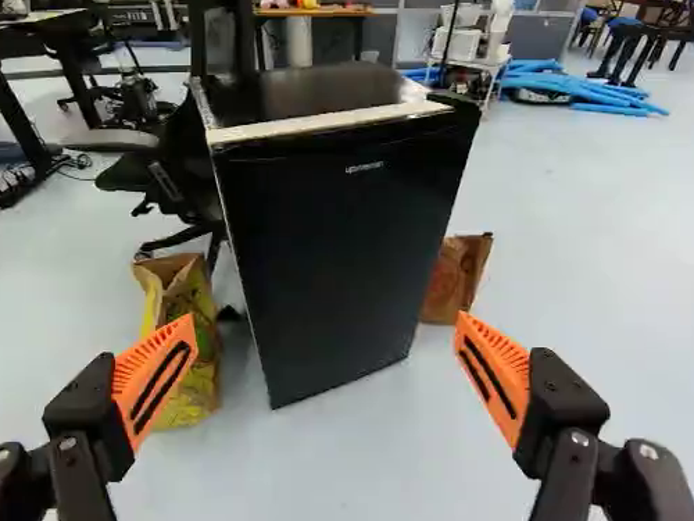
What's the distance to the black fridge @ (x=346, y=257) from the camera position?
I'd say 662 mm.
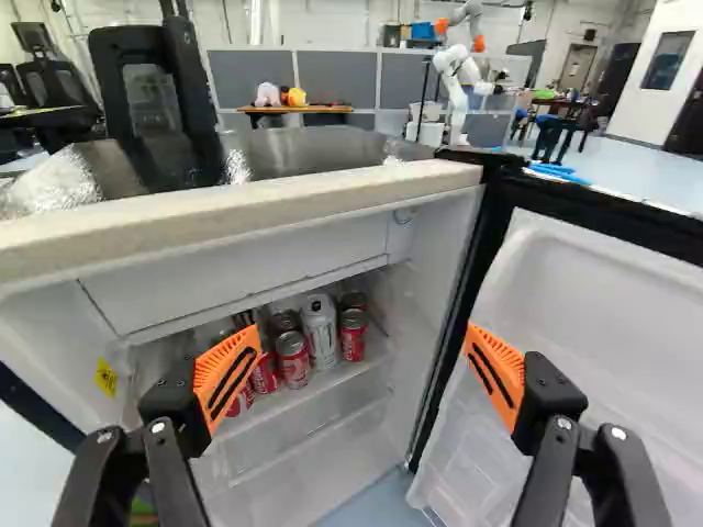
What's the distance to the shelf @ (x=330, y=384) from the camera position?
I'd say 492 mm.
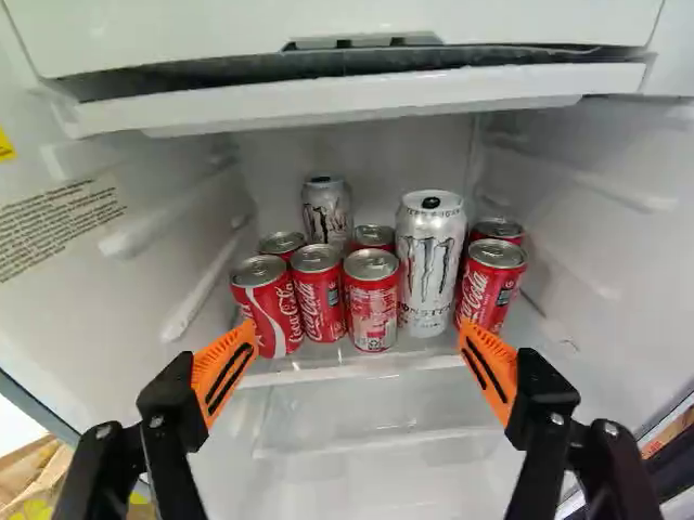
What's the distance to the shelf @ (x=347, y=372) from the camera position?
I'd say 256 mm.
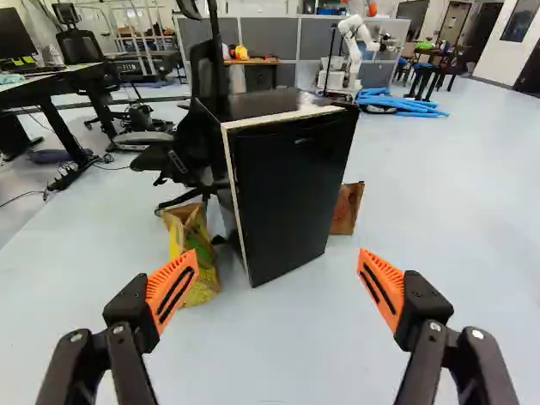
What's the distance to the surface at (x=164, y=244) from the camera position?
I'd say 1257 mm.
